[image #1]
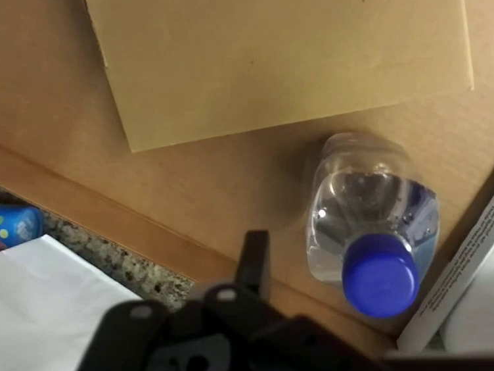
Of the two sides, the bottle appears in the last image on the right.
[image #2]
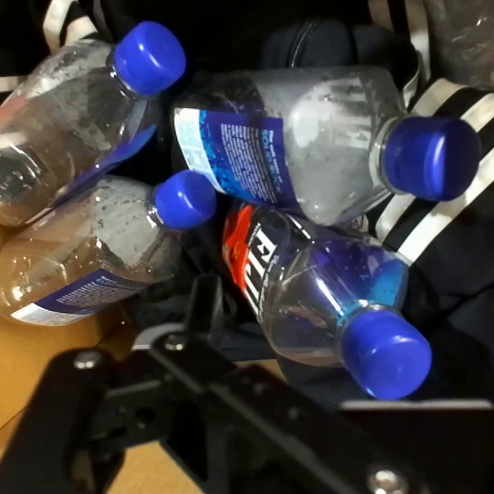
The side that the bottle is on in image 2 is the left.
